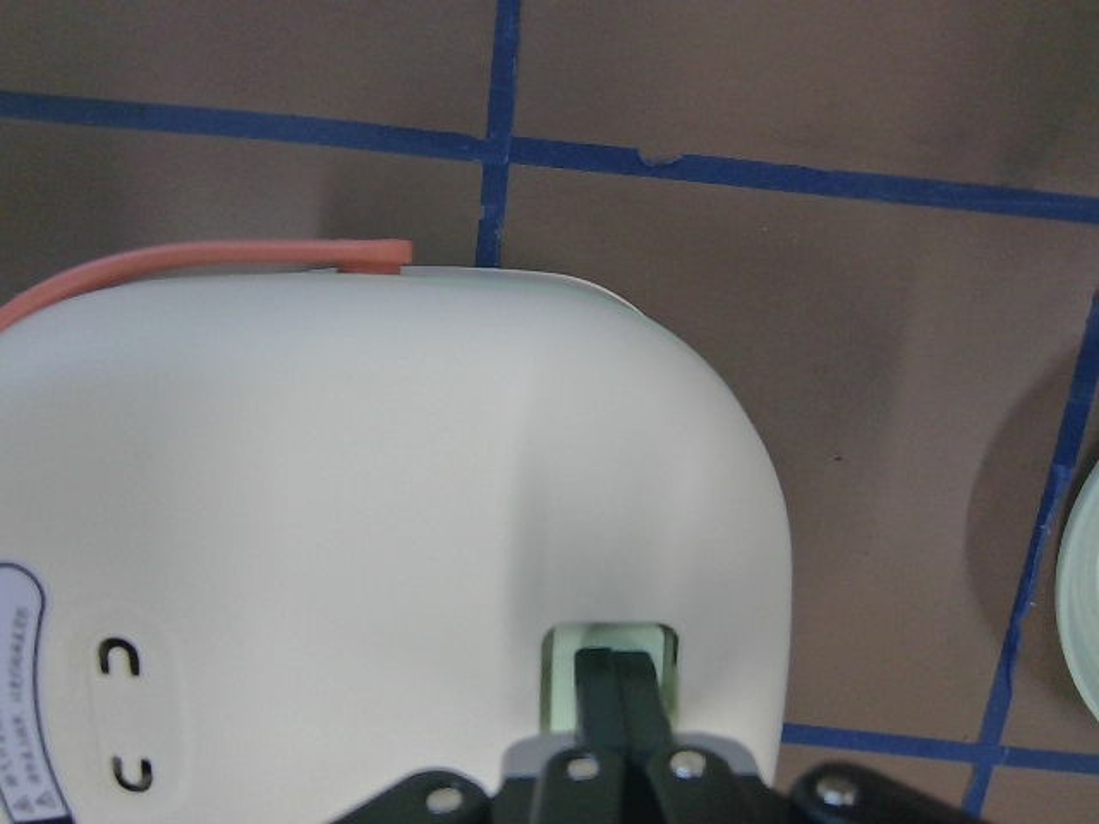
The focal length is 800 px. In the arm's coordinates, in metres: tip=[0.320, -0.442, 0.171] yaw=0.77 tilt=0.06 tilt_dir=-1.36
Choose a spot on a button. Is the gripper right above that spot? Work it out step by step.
Button: at (560, 684)
Where the gripper would land: (595, 479)
Offset right in the picture ≈ -0.010 m
Offset up in the picture ≈ 0.007 m, after correcting for the viewing angle (in raw pixels, the point is below the landing spot)
Picture right, in the arm's axes = (cos(yaw), sin(yaw)) = (cos(0.77), sin(0.77)) = (0.718, 0.696)
Picture up, in the arm's axes = (-sin(yaw), cos(yaw)) = (-0.696, 0.718)
Move = offset right × picture right + offset up × picture up = -0.010 × (0.718, 0.696) + 0.007 × (-0.696, 0.718) = (-0.012, -0.002) m
Target = tip + move = (0.320, -0.442) + (-0.012, -0.002) = (0.308, -0.444) m
Distance to move = √((-0.012)² + (-0.002)²) = 0.012 m
Lined up (within 0.02 m)? 0.012 < 0.02, so yes
